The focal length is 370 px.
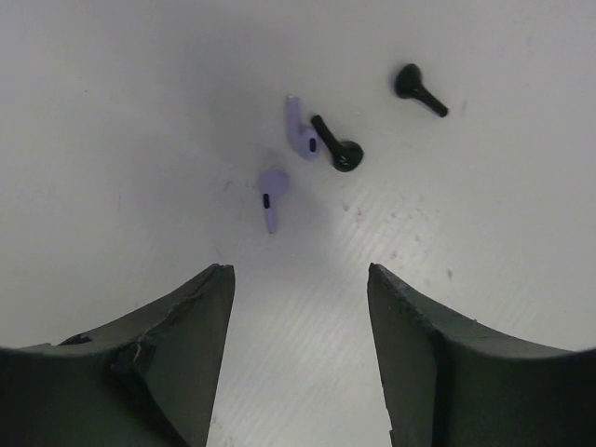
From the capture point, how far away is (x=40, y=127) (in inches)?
6.90

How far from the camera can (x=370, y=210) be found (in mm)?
195

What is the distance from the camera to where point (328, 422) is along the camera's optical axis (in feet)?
0.727

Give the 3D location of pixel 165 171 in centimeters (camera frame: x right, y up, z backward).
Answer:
(-6.7, 2.8, -18.4)

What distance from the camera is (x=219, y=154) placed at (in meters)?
0.184

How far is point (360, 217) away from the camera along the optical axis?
196 mm

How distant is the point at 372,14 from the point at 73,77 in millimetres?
146

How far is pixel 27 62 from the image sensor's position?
6.66 inches

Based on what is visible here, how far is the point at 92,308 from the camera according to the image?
19.7cm

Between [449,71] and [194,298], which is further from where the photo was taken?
[449,71]

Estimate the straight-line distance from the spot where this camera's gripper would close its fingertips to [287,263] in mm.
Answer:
49

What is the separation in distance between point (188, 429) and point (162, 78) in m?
0.152

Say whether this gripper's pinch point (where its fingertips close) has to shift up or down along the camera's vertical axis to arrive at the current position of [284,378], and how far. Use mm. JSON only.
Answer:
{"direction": "down", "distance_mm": 71}

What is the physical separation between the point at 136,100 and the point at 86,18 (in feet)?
0.134

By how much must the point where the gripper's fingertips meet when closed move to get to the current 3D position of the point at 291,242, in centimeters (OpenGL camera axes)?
(-0.4, 1.0, -4.7)

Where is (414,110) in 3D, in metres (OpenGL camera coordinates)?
(0.059, 0.060, -0.185)

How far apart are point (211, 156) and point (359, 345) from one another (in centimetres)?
13.4

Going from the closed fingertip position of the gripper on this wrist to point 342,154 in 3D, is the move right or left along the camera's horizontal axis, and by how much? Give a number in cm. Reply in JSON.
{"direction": "right", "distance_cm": 2.1}

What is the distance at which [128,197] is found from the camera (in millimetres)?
185

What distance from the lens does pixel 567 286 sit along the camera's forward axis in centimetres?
21.3

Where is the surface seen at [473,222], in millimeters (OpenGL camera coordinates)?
(97, 3, -201)

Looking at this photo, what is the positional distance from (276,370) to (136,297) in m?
0.089

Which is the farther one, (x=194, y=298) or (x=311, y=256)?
(x=311, y=256)

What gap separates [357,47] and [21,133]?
168mm

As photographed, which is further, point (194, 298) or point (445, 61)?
point (445, 61)
